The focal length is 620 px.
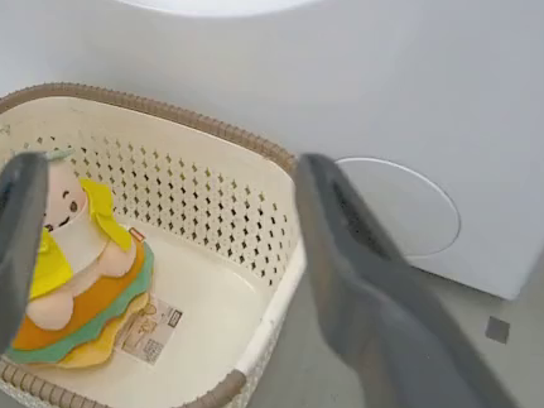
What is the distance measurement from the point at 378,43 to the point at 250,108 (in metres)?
0.121

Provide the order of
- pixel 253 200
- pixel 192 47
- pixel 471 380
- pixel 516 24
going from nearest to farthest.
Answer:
1. pixel 471 380
2. pixel 516 24
3. pixel 192 47
4. pixel 253 200

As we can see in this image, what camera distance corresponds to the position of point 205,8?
435 mm

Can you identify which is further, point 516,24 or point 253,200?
point 253,200

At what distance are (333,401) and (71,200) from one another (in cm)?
25.6

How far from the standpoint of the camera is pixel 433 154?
0.454 metres

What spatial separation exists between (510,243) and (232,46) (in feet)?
0.811

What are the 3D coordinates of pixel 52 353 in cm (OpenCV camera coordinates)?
(-16.9, 11.6, 47.0)

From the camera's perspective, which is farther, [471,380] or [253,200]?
[253,200]

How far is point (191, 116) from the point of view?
49.4 cm

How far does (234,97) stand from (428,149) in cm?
14.6

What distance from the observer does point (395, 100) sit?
43.0cm

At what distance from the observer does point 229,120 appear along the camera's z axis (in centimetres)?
50.6

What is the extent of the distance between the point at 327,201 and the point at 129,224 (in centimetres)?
51.7

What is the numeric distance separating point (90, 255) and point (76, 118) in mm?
139

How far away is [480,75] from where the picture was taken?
39.2cm

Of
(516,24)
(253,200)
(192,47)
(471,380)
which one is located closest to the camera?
(471,380)

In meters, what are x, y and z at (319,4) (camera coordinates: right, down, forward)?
(0.030, -0.127, 0.395)

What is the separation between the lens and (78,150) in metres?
0.555

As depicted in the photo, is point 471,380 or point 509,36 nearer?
point 471,380

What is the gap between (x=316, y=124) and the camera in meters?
0.473

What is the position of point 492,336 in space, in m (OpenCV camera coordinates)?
(0.174, 0.105, 0.557)

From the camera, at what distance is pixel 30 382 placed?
0.349m
